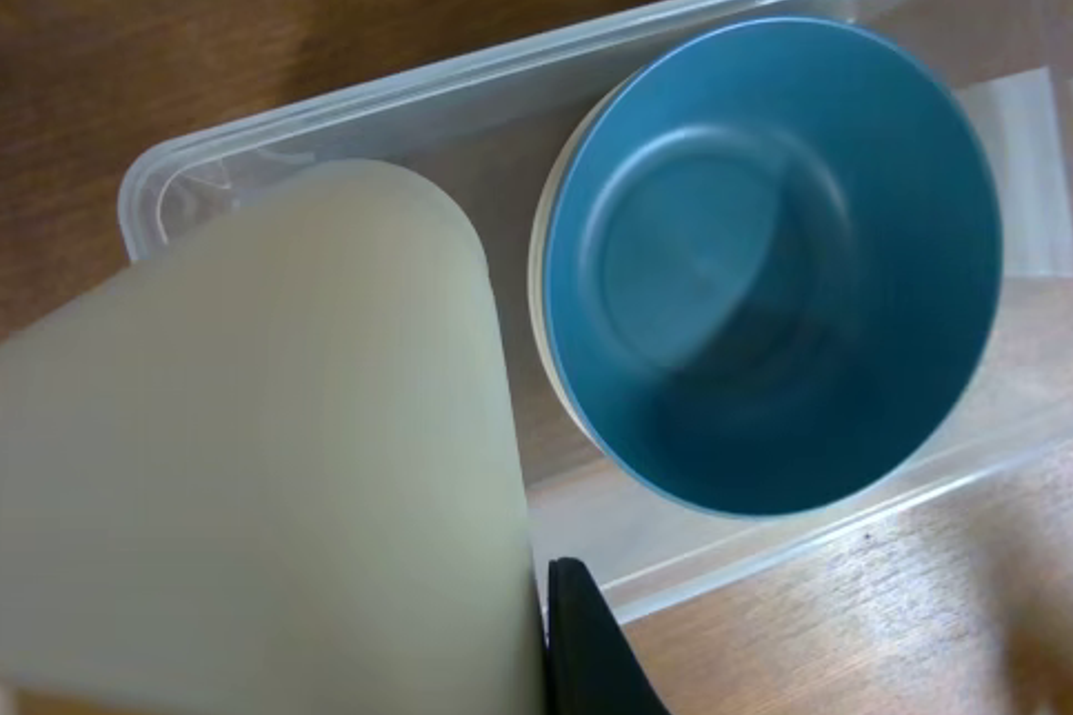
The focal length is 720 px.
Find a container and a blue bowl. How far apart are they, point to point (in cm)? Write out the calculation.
Container: pixel (974, 3), depth ~ 26.4 cm
Blue bowl: pixel (771, 252), depth ~ 30.6 cm
Difference across the image ~ 10.8 cm
Depth difference = 30.6 - 26.4 = 4.2 cm
Total distance = sqrt(difference across the image**2 + depth difference**2) = sqrt(10.8**2 + 4.2**2) = 11.6 cm
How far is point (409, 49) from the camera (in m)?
0.296
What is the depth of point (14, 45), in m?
0.270
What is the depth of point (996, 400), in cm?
29.0
